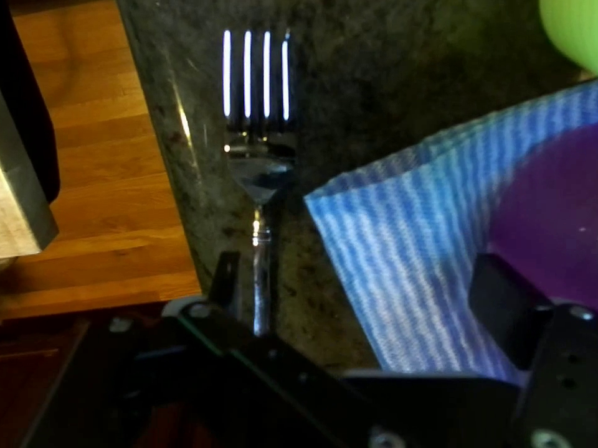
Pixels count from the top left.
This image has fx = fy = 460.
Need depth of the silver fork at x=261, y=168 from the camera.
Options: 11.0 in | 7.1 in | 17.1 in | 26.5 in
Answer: 7.1 in
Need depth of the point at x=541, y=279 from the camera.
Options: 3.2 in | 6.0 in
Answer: 6.0 in
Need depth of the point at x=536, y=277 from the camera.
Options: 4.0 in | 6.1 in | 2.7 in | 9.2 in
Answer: 6.1 in
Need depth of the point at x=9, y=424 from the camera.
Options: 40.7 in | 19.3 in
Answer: 40.7 in
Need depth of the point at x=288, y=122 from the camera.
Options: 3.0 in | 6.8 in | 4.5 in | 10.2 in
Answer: 6.8 in
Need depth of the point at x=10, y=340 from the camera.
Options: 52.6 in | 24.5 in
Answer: 52.6 in
